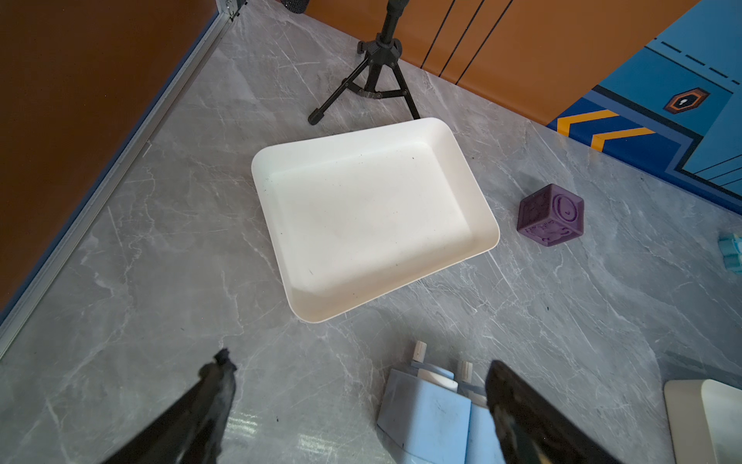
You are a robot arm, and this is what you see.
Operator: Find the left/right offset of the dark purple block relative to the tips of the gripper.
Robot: Right by 25.0 centimeters
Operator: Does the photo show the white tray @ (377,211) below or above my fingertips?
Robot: Above
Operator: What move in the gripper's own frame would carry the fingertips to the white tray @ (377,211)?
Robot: Right by 1.8 centimeters / down by 4.9 centimeters / forward by 25.4 centimeters
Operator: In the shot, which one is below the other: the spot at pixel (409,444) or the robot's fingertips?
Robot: The spot at pixel (409,444)
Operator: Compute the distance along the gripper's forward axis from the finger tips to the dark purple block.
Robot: ~25.5 centimeters
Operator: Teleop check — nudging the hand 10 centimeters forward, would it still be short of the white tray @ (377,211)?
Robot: Yep
